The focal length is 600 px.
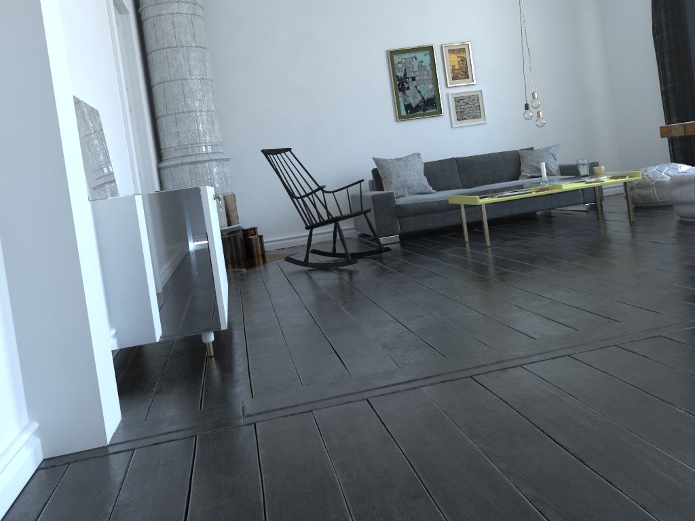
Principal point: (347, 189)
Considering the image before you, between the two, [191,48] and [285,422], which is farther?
[191,48]

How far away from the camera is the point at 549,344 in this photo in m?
2.09

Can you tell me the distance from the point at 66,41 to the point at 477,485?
8.56 ft

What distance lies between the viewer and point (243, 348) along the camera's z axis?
2636mm

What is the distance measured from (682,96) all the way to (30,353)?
20.4 ft

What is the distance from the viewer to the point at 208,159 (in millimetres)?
5732

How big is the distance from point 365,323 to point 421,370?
0.77 m

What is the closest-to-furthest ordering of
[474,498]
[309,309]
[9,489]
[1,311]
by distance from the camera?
[474,498] → [9,489] → [1,311] → [309,309]

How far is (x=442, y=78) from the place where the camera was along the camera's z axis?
271 inches

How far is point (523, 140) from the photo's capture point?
23.2ft

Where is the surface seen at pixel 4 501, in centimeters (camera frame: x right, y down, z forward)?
(-82, 75, 143)

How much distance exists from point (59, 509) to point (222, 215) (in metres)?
4.44

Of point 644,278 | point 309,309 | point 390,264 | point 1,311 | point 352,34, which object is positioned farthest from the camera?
point 352,34

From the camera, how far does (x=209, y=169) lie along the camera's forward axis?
5.75m

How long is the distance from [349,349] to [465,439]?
3.11ft

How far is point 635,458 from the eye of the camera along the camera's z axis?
129 centimetres

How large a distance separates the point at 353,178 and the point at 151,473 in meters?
5.24

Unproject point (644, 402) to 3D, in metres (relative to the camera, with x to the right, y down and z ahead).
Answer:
(0.77, 0.55, 1.55)

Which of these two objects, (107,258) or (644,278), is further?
(644,278)

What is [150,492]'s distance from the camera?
4.73ft

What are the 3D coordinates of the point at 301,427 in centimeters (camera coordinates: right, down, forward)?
(-13, 68, 170)

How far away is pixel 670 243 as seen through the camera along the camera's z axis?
3685 mm

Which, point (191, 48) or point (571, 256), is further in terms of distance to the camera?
point (191, 48)
